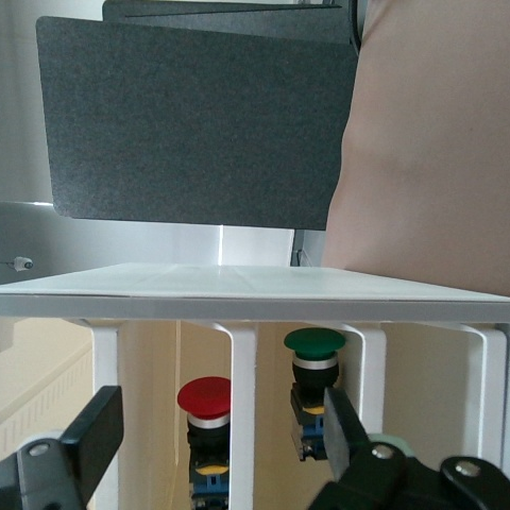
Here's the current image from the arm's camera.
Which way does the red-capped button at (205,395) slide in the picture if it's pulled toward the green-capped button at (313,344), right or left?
right
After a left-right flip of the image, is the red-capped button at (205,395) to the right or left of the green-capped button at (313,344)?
right
